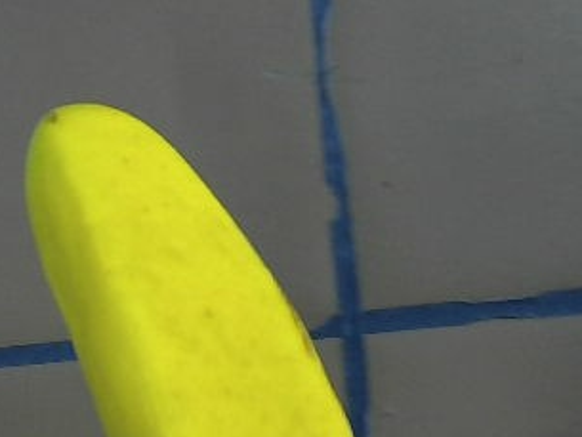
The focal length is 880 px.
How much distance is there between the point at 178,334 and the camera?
139mm

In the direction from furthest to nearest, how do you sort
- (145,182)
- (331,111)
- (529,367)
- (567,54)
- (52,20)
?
(52,20) → (331,111) → (567,54) → (529,367) → (145,182)

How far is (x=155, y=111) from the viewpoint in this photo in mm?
427

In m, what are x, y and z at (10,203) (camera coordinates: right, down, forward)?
(-0.144, -0.008, 0.442)

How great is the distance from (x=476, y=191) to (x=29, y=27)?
25.0cm

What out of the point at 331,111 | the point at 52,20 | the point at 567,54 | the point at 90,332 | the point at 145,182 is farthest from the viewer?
the point at 52,20

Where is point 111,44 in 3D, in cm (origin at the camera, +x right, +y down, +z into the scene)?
(-9.1, -8.8, 44.4)

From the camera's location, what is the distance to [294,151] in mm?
400

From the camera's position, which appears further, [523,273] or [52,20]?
[52,20]

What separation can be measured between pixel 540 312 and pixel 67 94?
0.251 meters

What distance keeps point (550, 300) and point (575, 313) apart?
1.0 cm

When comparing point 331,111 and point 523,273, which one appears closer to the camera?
point 523,273

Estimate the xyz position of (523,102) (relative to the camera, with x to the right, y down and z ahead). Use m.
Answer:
(0.095, -0.048, 0.374)

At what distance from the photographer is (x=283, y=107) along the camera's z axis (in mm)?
407

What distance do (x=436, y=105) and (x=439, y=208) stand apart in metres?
0.045

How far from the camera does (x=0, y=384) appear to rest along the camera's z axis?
42.0 centimetres

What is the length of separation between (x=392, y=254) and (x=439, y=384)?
2.23 inches

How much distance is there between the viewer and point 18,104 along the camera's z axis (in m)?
0.453

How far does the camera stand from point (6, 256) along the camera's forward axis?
0.436 m

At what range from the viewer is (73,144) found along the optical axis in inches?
6.43

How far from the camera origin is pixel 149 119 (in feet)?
1.401

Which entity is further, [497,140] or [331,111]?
[331,111]

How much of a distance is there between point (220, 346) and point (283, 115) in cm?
27.4
